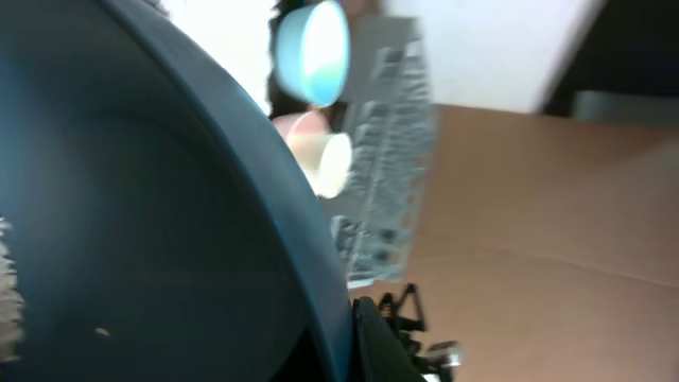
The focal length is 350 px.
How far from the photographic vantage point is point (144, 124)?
0.341ft

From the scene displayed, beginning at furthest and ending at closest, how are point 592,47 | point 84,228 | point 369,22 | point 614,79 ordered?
1. point 614,79
2. point 592,47
3. point 369,22
4. point 84,228

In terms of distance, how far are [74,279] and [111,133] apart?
0.065m

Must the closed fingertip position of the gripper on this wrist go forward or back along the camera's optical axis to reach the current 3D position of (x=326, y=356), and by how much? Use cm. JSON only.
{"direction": "back", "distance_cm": 3.4}

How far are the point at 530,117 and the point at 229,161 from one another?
1154 millimetres

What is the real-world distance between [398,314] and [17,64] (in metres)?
0.567

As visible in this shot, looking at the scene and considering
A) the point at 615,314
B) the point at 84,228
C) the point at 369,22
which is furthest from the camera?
the point at 615,314

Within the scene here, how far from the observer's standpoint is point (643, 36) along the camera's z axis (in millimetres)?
620

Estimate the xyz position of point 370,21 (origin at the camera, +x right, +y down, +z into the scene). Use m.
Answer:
(0.049, -0.293, 0.590)

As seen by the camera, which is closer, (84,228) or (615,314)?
(84,228)

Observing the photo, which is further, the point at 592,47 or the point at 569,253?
the point at 569,253

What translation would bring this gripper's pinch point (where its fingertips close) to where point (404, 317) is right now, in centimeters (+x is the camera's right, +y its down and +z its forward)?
(10.6, 18.0, 48.8)

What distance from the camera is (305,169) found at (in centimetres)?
37.9

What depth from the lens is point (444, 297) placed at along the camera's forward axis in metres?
0.990

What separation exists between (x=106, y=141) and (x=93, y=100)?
0.043 feet

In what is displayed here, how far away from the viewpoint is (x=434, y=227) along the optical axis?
3.432 ft

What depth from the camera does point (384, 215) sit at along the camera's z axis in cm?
91.8

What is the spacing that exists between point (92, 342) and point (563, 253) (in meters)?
1.053

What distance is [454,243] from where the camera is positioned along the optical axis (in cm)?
101.6

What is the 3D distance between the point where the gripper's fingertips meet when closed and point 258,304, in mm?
35

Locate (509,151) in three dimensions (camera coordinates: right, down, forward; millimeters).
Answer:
(499, -122, 1025)

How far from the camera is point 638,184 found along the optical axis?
2.951 ft

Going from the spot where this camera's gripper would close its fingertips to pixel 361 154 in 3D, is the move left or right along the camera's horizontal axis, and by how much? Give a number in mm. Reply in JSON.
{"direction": "right", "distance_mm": 30}

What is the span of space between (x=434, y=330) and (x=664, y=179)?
720 mm

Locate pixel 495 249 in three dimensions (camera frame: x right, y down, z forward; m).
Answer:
(0.436, 0.165, 0.975)

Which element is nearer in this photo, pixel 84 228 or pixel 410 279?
pixel 84 228

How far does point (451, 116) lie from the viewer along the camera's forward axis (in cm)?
110.2
